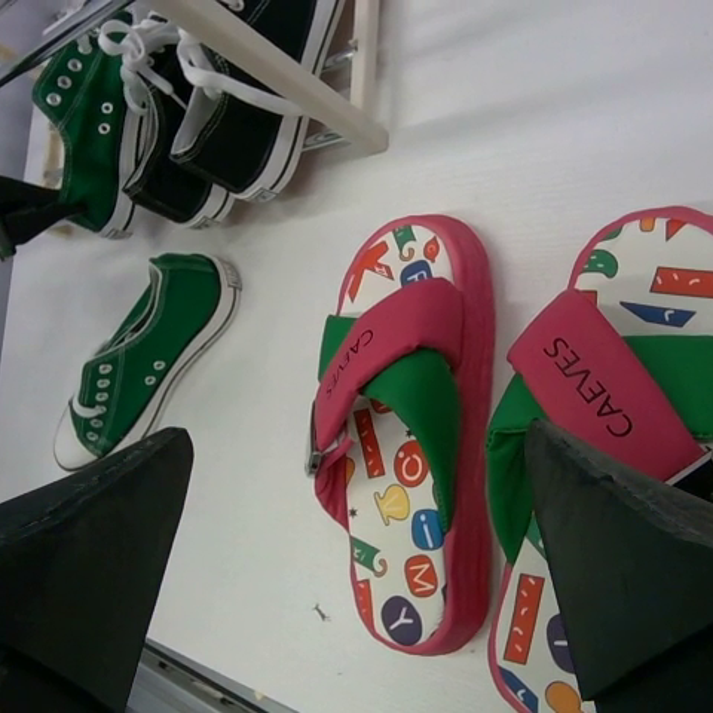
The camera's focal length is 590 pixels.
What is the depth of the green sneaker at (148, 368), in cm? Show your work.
True size ~ 6.3 cm
Edge pixels: (107, 342), (174, 384)
Size in the image = sqrt((174 - 107)**2 + (384 - 342)**2) = 79 px
Distance from the camera = focal length * true size / size in the image = 590 * 6.3 / 79 = 47.1 cm
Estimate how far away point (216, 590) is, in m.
0.457
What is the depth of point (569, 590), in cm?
11.6
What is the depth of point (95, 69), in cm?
44.8
